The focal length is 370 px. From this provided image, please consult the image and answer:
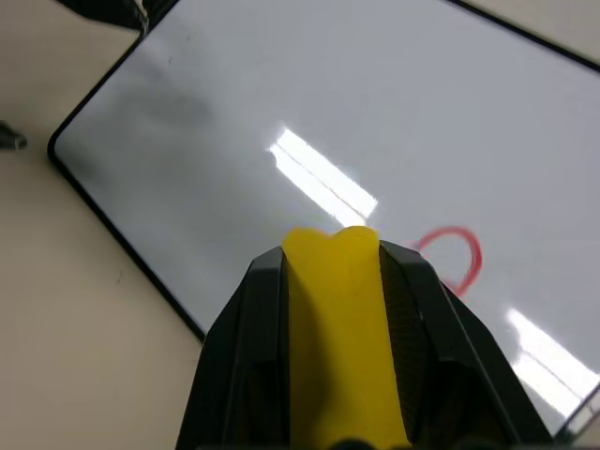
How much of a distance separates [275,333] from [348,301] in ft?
0.102

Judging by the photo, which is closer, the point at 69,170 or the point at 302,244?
the point at 302,244

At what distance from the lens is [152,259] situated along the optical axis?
0.181 meters

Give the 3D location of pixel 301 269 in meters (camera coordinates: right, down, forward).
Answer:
(0.002, 0.012, 0.096)

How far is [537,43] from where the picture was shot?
0.529 ft

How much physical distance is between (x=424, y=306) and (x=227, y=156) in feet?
0.447

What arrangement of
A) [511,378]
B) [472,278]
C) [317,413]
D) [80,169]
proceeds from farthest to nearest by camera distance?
[80,169], [472,278], [317,413], [511,378]

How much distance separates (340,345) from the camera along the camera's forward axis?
0.287 ft

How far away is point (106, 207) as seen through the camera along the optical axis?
195mm

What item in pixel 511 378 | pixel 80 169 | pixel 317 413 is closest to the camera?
pixel 511 378

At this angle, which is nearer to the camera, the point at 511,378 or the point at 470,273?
the point at 511,378

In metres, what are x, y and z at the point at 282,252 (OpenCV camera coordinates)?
(-0.003, 0.007, 0.098)

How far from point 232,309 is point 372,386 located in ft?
0.124

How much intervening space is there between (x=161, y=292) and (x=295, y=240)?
10.2cm

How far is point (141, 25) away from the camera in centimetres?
15.5

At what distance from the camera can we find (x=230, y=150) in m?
0.182

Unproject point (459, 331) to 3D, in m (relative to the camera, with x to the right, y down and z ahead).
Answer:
(0.029, 0.019, 0.065)

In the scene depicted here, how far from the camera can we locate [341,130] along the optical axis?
0.171 metres

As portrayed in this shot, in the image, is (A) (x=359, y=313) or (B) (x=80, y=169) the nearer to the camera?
(A) (x=359, y=313)

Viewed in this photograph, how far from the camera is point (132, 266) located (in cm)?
18.1

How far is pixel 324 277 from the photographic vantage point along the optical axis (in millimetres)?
94

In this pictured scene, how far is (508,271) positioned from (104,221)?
0.191 m
